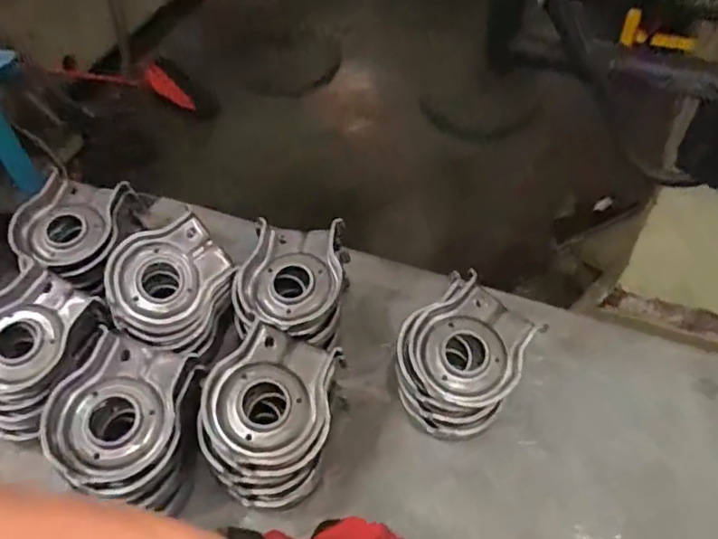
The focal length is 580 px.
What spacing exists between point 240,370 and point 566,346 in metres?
0.326

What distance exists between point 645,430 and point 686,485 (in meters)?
0.056

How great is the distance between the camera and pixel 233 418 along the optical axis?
0.495 m

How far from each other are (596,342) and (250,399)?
0.355 metres

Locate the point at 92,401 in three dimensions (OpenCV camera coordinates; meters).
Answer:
(-0.230, 0.113, 0.501)

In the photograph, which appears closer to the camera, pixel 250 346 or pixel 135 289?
pixel 250 346

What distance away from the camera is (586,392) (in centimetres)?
57.5

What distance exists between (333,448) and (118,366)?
21.2cm

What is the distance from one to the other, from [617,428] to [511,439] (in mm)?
104

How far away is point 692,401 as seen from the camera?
1.868ft

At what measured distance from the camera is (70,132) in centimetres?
221.3

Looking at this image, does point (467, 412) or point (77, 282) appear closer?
point (467, 412)

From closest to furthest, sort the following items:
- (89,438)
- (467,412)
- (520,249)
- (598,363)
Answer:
(89,438) < (467,412) < (598,363) < (520,249)

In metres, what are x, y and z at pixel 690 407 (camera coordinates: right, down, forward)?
(0.322, 0.134, 0.565)

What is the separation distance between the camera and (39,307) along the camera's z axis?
585 mm

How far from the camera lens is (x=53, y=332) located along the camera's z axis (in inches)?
22.75

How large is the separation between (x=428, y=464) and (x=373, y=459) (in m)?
0.051

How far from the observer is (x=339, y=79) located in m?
2.636

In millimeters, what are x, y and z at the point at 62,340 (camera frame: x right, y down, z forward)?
(-286, 69, 562)

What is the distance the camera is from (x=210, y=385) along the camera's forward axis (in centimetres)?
51.2

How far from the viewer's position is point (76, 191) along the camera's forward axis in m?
0.684

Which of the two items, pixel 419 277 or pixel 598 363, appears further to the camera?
pixel 419 277

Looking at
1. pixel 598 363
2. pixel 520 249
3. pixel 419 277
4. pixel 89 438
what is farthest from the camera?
pixel 520 249
